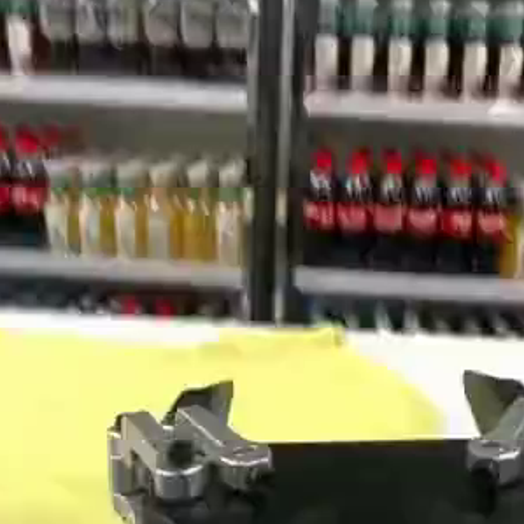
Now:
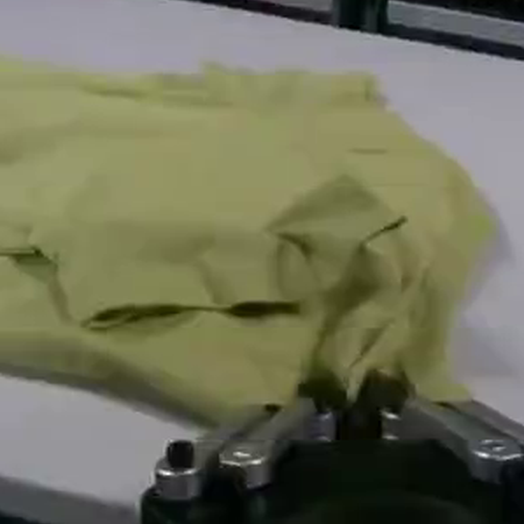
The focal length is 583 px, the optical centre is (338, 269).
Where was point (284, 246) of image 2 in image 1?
out of view
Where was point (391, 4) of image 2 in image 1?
[298, 273]
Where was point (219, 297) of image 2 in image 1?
out of view
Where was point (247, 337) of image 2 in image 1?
out of view
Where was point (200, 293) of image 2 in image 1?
out of view
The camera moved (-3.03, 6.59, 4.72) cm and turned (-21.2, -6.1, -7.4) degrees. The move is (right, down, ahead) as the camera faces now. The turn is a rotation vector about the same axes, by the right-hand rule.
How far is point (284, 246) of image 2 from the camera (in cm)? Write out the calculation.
Same point in image 1: out of view, so can't triangulate
Estimated depth ≈ 26.7 cm
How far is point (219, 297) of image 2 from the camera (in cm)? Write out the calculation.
Same point in image 1: out of view, so can't triangulate
Estimated depth ≈ 24.8 cm
